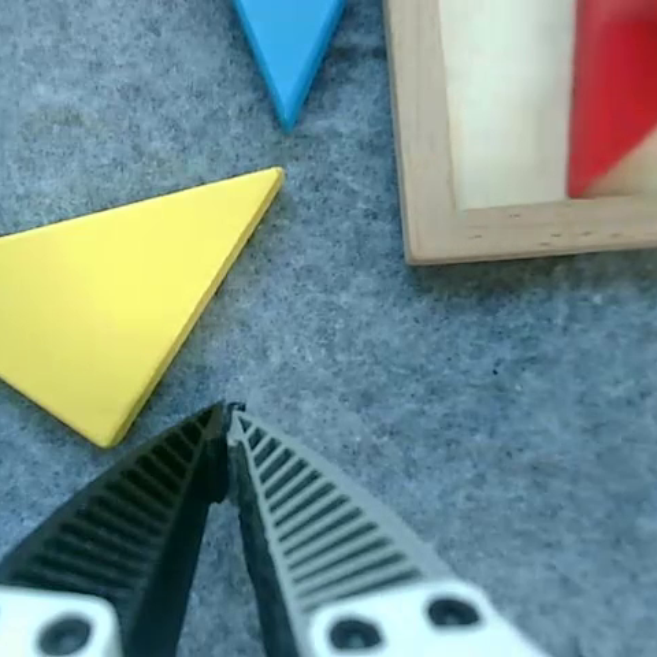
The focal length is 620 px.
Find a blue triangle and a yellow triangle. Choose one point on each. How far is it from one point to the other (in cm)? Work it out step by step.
Blue triangle: at (289, 33), depth ≈ 12.3 cm
Yellow triangle: at (86, 308), depth ≈ 12.4 cm
Gap across the image ≈ 6.8 cm
Depth gap = 12.4 - 12.3 = 0.1 cm
Straight-line distance = √(gap across the image² + depth gap²) = √(6.8² + 0.1²) = 6.8 cm
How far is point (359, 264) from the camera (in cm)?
12.8
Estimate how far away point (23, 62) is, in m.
0.14
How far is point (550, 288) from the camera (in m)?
0.12
